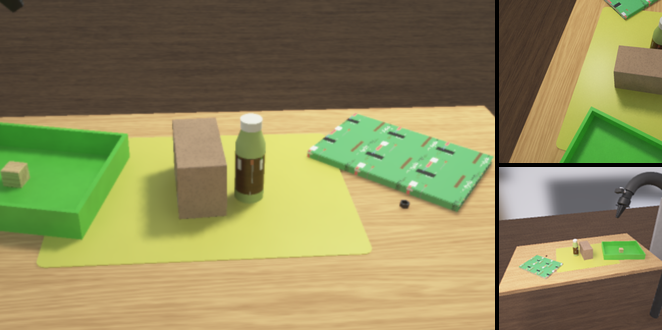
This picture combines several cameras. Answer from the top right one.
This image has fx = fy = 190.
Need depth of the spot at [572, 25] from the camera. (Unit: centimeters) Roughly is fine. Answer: 57
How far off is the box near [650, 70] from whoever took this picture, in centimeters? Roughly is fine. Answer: 37
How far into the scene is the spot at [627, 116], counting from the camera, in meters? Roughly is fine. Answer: 0.42
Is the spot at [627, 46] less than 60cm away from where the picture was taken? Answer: Yes
